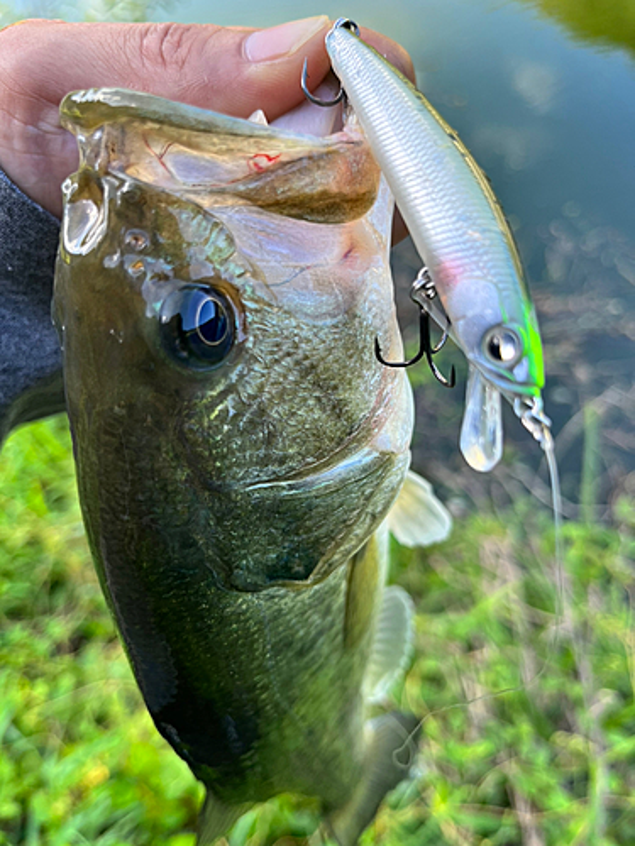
**Let me know the length of the treble hook located at (x=422, y=334). Answer in centimeters.**
2.2 cm

**How wide is the treble hook located at (x=422, y=334) where the fingers would close on it, in centimeters?**
1.3 cm

**Give me the range from the camera to the treble hook located at (x=422, y=334). Answer in centimeters.**
16.3 cm

